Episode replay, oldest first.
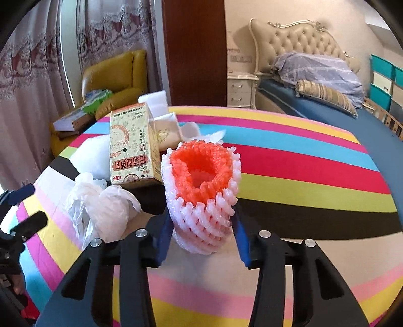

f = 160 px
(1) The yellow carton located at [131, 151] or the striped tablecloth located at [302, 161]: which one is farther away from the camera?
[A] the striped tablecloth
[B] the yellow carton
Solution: A
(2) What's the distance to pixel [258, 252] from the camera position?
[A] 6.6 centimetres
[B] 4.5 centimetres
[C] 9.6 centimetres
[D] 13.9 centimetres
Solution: A
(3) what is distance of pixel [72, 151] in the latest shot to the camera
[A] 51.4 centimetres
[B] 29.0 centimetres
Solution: B
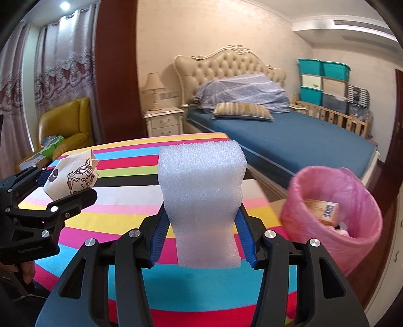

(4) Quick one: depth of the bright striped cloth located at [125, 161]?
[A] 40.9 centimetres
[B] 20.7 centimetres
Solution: A
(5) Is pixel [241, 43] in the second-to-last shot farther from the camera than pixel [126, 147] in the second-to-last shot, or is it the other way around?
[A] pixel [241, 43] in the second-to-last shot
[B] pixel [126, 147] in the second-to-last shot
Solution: A
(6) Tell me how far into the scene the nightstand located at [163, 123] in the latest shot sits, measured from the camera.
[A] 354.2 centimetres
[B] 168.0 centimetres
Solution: B
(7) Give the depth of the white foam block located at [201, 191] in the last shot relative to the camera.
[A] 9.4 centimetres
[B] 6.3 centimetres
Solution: A
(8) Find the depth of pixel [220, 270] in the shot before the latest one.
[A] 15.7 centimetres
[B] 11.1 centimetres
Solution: B
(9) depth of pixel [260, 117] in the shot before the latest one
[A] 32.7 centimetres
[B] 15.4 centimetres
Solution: A
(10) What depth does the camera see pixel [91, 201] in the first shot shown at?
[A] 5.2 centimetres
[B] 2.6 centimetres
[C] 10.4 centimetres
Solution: C
